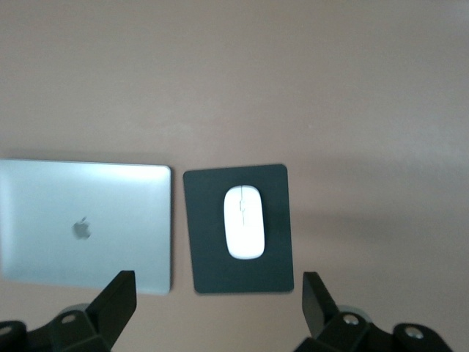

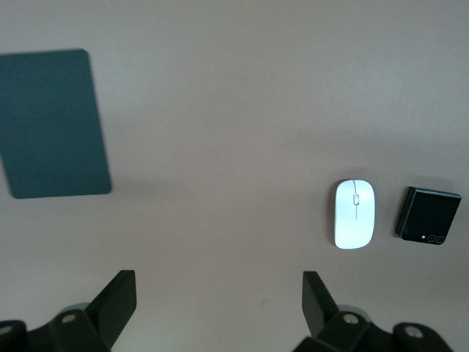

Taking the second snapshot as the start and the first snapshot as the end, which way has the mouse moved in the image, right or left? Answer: left
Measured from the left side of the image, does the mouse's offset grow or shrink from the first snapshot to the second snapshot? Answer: grow
